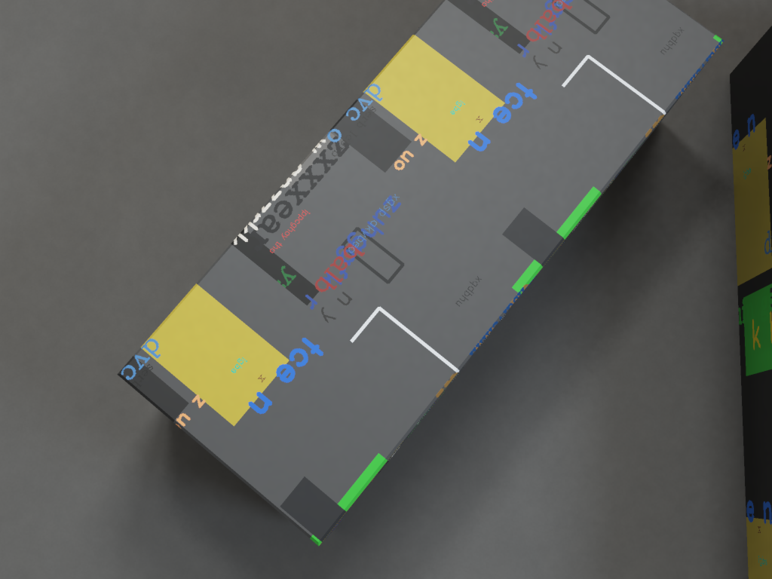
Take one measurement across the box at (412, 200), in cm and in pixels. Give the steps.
Real span: about 7.5 cm
Opposite edges: (330, 130), (522, 294)
Span in the image = sqrt((522 - 330)^2 + (294 - 130)^2) = 253 px
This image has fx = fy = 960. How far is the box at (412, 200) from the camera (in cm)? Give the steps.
Depth = focal length * real span / span in the image = 960 * 7.5 / 253 = 28.5 cm
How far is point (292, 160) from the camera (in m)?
0.357
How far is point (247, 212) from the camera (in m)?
0.353
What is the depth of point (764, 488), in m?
0.316
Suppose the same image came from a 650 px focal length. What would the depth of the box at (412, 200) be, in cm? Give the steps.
Depth = focal length * real span / span in the image = 650 * 7.5 / 253 = 19.3 cm
